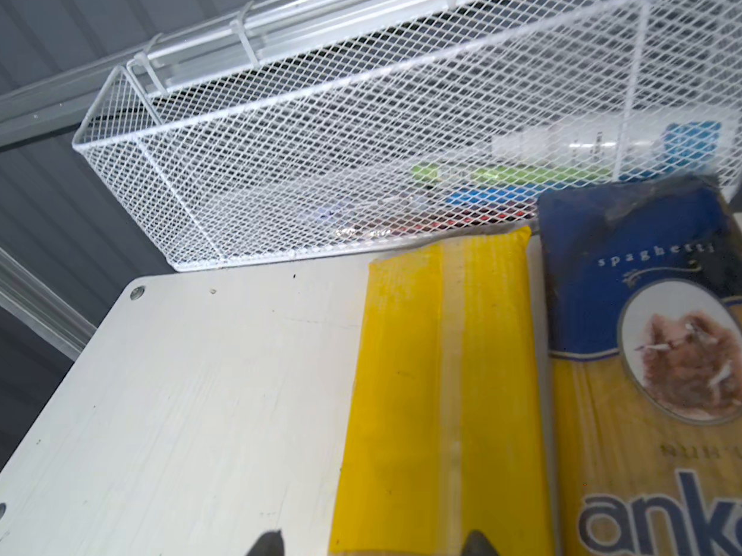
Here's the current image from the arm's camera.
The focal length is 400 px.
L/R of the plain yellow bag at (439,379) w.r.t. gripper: right
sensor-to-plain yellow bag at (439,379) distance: 16.4 cm
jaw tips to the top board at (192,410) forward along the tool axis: 12.8 cm
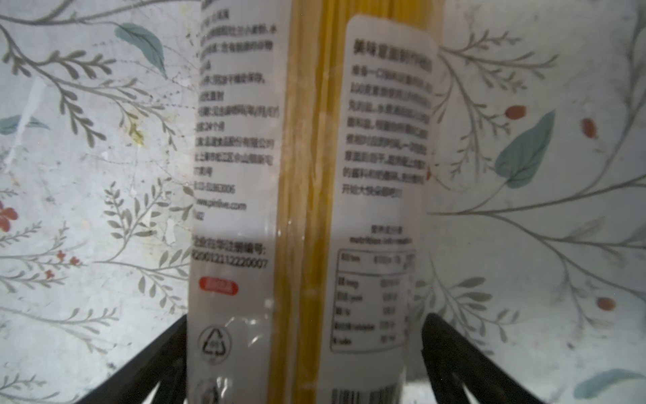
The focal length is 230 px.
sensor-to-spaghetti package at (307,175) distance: 6.9 cm
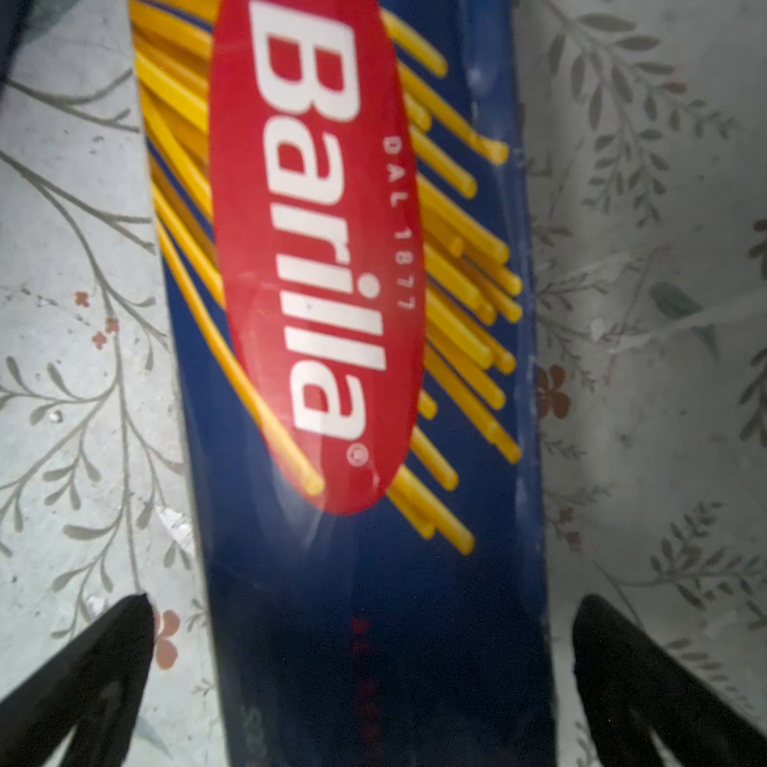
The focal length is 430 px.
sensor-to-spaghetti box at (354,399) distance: 6.8 cm
